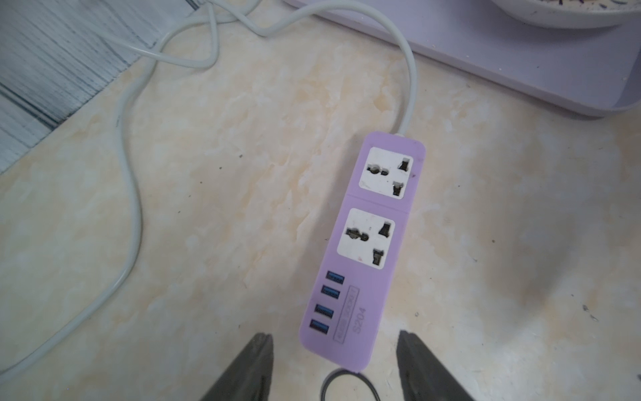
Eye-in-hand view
Give me the depth of the lavender power strip. Answer in inches. Answer: 5.2 inches
For my lab report, what is the width of the lavender power strip? Answer in inches. Answer: 1.7 inches
